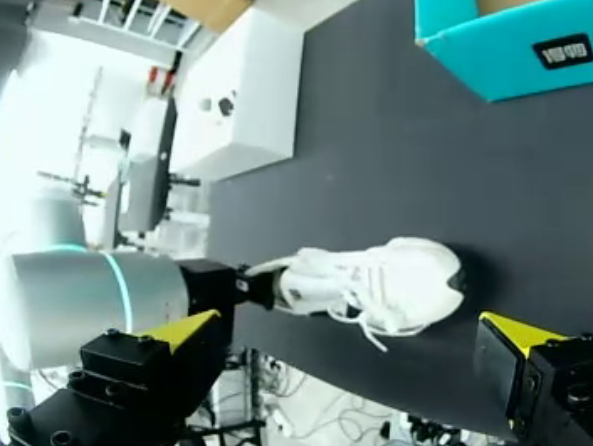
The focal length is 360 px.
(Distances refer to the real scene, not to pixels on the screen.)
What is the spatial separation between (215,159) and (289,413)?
1.67 metres

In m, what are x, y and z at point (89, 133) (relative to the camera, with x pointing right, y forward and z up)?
(-2.902, 4.216, 1.132)

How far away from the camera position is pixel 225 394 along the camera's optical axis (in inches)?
77.49

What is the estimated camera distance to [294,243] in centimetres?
66.5

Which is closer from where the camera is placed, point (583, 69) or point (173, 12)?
point (583, 69)

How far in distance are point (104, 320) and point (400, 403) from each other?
38.8 cm

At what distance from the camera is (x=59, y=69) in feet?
12.73

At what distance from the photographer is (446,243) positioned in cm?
41.2

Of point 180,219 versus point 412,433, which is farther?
point 180,219

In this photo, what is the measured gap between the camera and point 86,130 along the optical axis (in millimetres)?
3523

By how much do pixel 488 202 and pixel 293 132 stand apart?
0.43 m

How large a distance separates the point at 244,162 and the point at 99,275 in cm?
51.2

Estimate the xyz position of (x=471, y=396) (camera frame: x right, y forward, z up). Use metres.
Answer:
(0.201, 0.357, -0.216)

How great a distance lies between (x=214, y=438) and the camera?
2.54 meters

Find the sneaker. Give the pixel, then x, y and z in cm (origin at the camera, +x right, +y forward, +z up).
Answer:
[377, 281], at (8.6, 37.5, -6.5)

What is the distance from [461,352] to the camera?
37.8 cm

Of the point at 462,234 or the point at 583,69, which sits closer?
the point at 583,69

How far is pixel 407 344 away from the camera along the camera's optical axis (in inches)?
17.43
